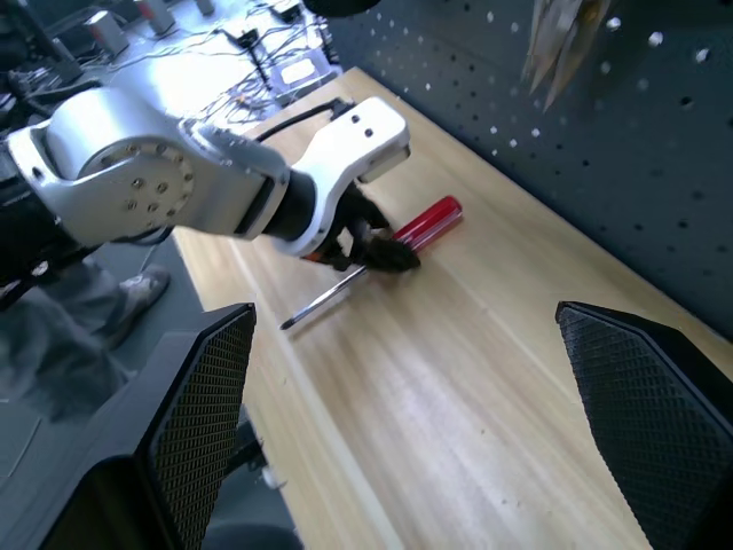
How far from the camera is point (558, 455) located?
272mm

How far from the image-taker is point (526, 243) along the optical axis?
1.175ft

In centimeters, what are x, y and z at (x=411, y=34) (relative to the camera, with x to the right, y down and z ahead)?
(4.7, -22.2, 41.4)

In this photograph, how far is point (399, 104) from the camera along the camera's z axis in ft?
1.657

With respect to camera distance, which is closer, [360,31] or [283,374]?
[283,374]

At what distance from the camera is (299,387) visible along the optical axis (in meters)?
0.348

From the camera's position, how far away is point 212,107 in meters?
1.982

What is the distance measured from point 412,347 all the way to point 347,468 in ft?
0.315

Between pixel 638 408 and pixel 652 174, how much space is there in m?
0.241

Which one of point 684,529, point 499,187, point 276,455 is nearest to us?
point 684,529

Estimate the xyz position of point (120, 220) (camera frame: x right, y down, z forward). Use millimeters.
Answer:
(-126, -29, 236)

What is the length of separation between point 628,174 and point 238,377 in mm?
281

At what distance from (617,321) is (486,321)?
0.839ft

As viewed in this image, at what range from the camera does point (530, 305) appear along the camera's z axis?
1.077ft

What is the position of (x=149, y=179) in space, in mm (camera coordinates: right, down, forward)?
(-109, -49, 231)

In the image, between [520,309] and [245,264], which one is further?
[245,264]

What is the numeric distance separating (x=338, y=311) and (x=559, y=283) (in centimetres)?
17.2

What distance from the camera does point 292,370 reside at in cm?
35.8

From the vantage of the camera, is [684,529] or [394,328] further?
[394,328]

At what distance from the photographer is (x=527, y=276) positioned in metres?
0.341

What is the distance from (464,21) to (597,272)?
210 mm

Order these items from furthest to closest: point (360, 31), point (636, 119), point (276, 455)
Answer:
1. point (360, 31)
2. point (276, 455)
3. point (636, 119)

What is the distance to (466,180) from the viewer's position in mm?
413
